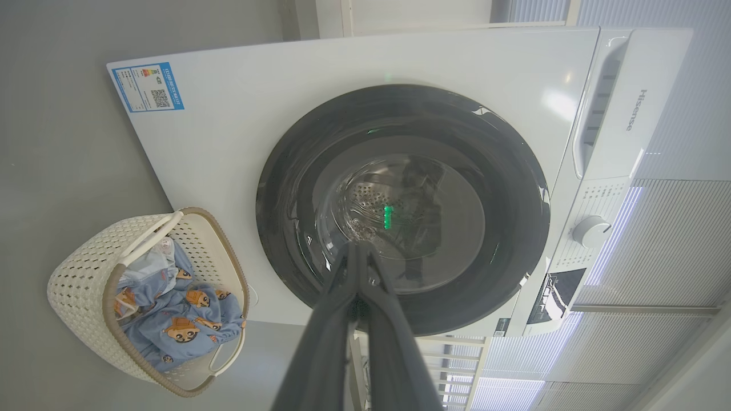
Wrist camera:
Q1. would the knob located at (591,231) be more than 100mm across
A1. no

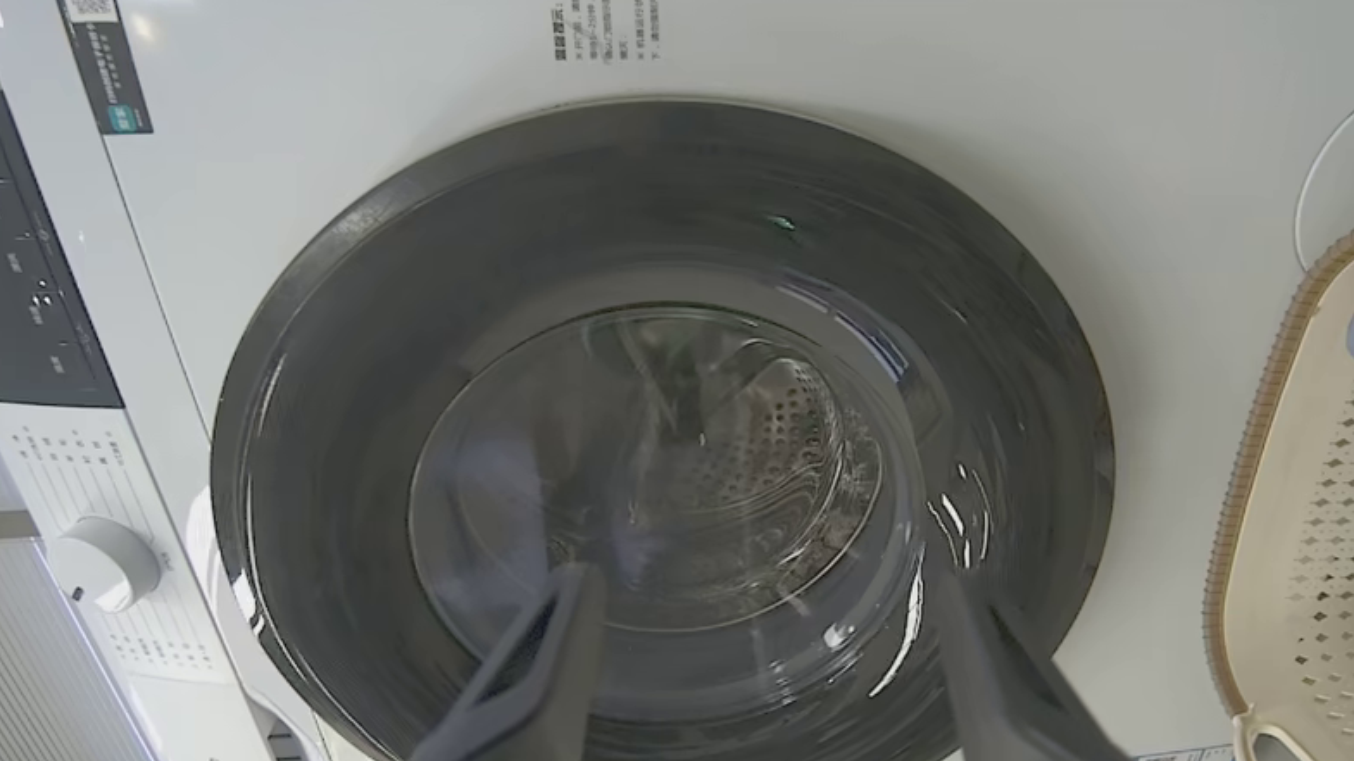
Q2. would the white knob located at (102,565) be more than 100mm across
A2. no

